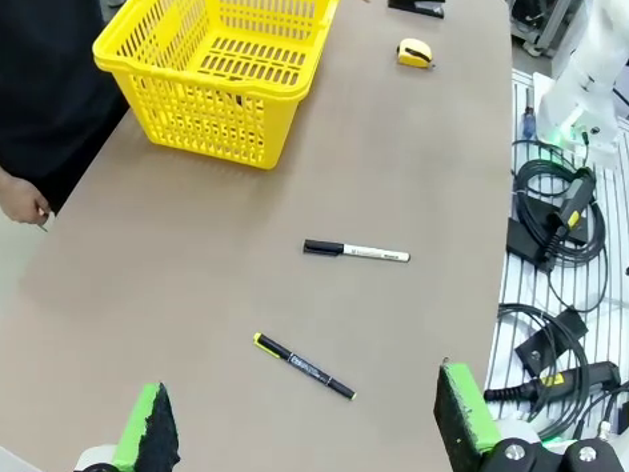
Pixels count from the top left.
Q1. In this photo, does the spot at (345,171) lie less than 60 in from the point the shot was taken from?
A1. yes

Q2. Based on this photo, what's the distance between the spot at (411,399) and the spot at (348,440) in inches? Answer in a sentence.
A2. That's roughly 3 in.

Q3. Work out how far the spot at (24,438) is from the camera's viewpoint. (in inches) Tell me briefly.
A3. 18 in.

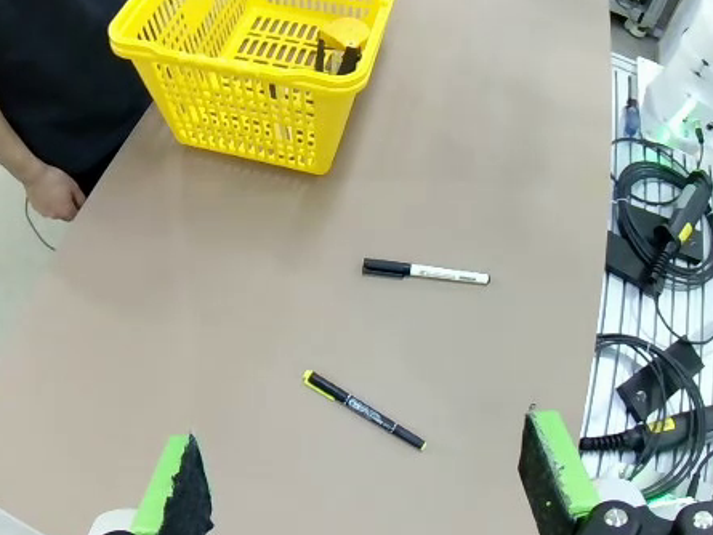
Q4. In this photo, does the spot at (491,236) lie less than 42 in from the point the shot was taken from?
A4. yes

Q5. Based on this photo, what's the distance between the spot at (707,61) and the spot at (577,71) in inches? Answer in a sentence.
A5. That's roughly 11 in.

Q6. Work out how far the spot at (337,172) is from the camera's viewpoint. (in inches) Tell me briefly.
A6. 26 in.

